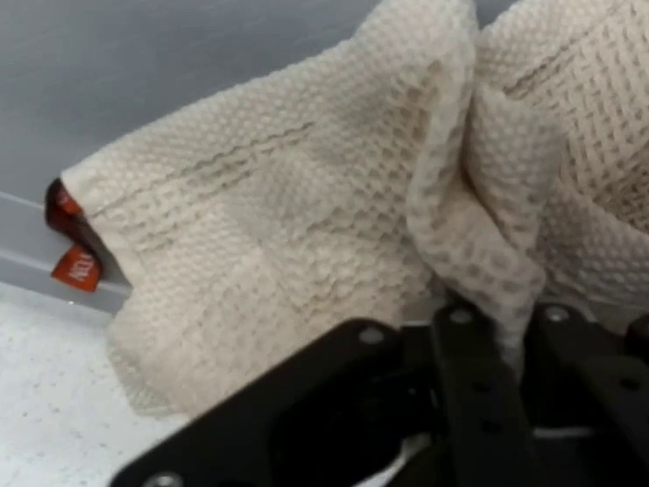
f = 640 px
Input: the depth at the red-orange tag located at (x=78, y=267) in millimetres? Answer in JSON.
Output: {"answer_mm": 199}
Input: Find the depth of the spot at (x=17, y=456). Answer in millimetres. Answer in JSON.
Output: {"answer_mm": 265}
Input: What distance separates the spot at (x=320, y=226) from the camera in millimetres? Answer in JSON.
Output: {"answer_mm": 149}
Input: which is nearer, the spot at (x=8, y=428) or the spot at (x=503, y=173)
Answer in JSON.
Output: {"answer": "spot at (x=503, y=173)"}
